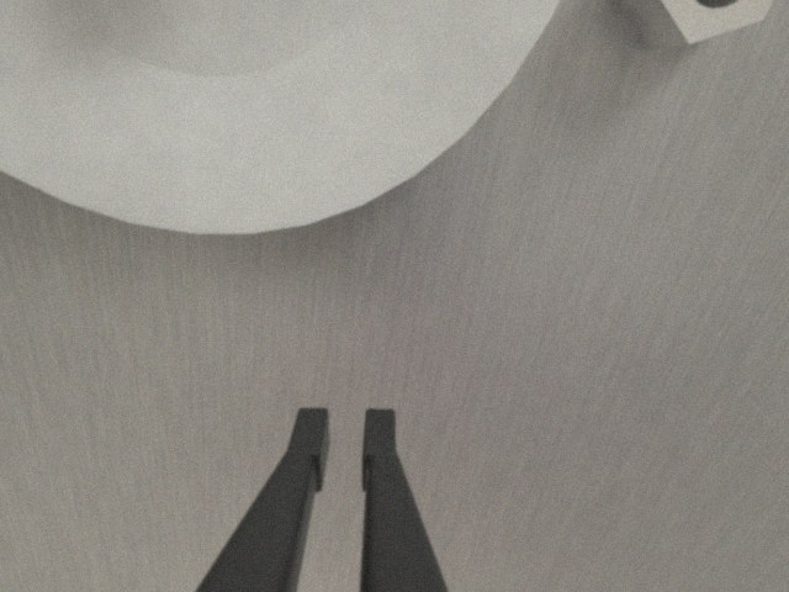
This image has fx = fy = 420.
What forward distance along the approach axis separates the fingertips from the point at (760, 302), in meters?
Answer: About 0.079 meters along the axis.
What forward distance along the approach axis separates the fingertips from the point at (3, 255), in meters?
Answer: About 0.068 meters along the axis.
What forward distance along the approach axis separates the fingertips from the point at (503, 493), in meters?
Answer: About 0.075 meters along the axis.
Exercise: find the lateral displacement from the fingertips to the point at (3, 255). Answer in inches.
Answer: Close to 5.7 inches left.
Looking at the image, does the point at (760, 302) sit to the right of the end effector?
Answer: Yep
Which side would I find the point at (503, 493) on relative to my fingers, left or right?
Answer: Should be right.
